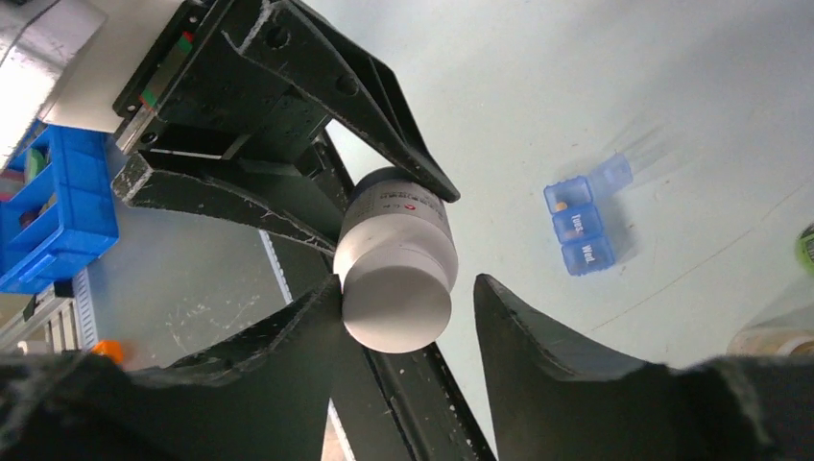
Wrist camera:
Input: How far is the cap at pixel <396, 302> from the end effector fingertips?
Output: roughly 0.4 inches
